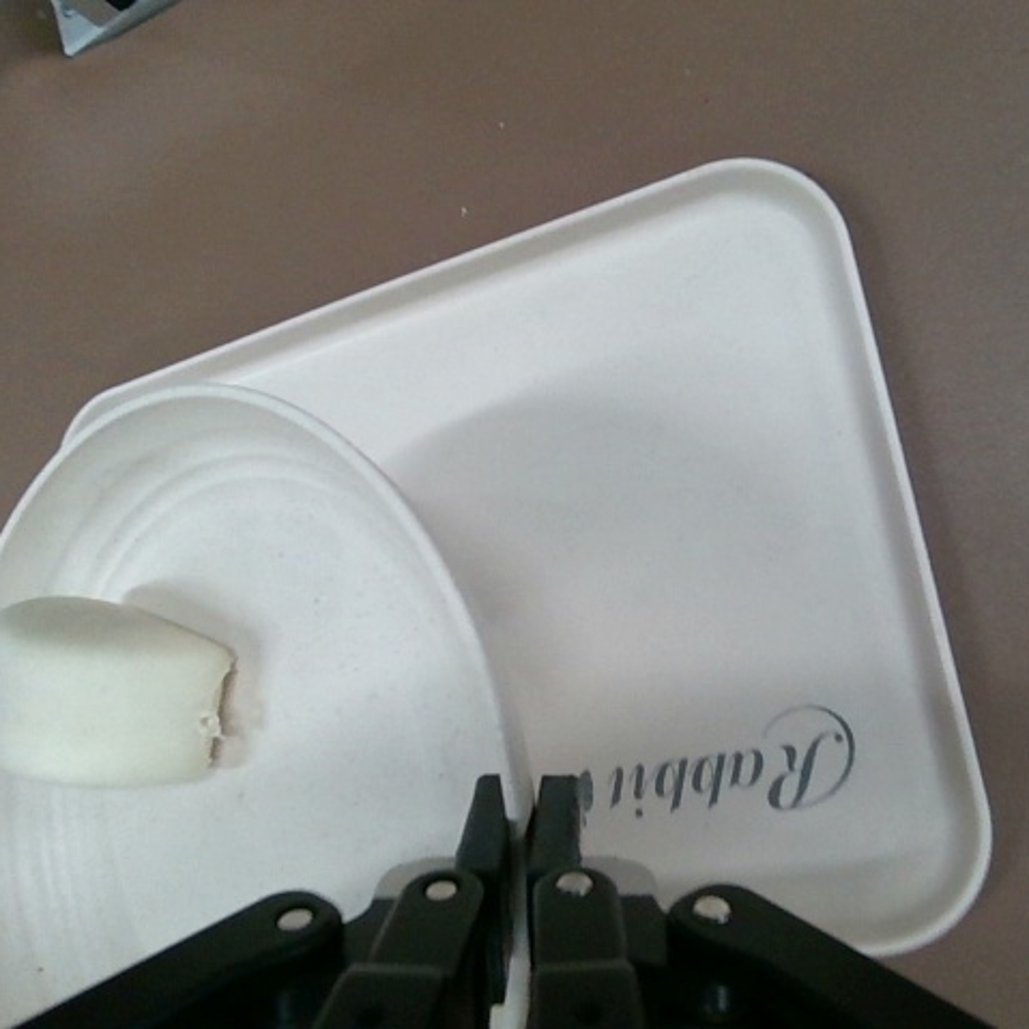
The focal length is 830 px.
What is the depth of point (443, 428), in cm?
27.7
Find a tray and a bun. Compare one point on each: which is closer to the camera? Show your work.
Tray: pixel (748, 432), depth ≈ 24.1 cm
Bun: pixel (104, 690), depth ≈ 17.6 cm
Depths: 17.6 < 24.1
Answer: bun
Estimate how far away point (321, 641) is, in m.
0.176
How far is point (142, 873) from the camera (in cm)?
19.0
